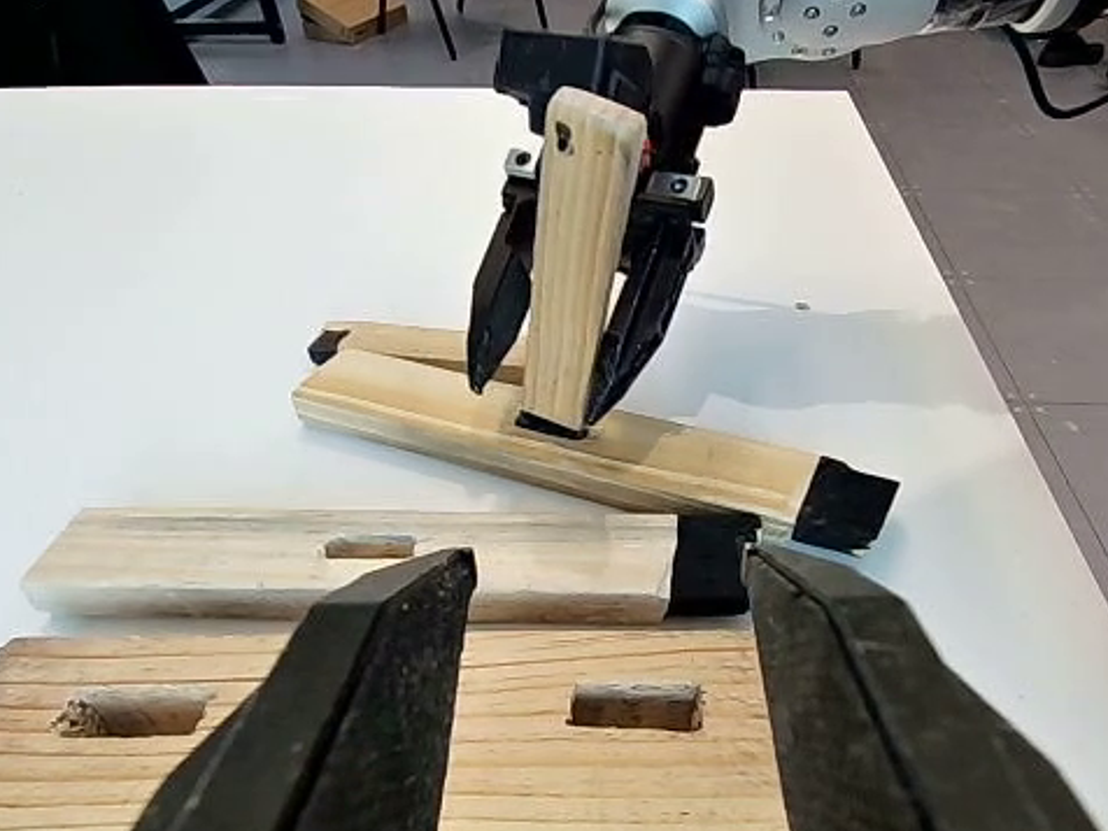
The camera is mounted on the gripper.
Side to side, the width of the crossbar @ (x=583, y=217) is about 3 cm.
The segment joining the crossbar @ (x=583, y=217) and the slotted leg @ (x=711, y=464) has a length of 10 cm.
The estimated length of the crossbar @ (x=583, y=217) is 10 cm.
